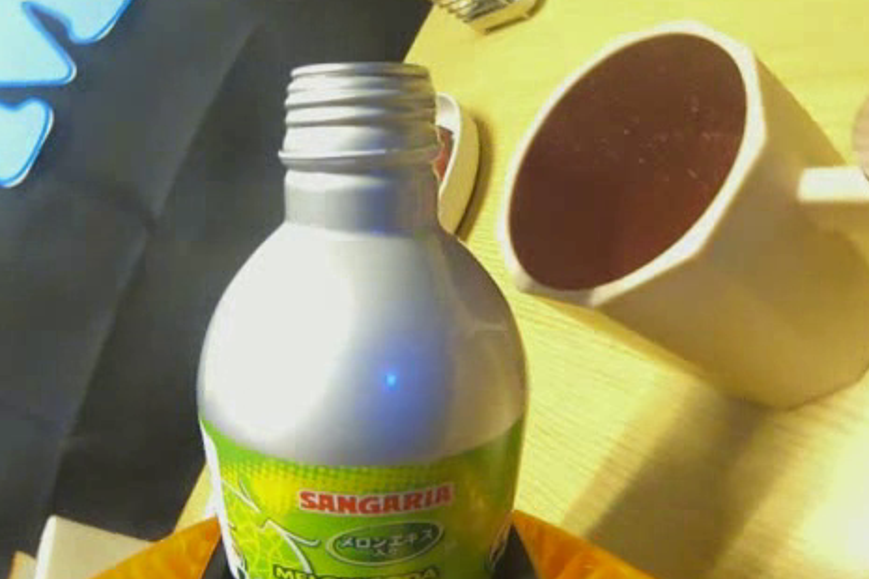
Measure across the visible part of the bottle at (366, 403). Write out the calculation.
Real size ≈ 5.6 cm
Edges: (199, 403), (526, 403)
Size in pixels = 526 − 199 = 327 px
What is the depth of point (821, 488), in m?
0.15
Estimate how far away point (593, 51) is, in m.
0.39
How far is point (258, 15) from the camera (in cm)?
72.2
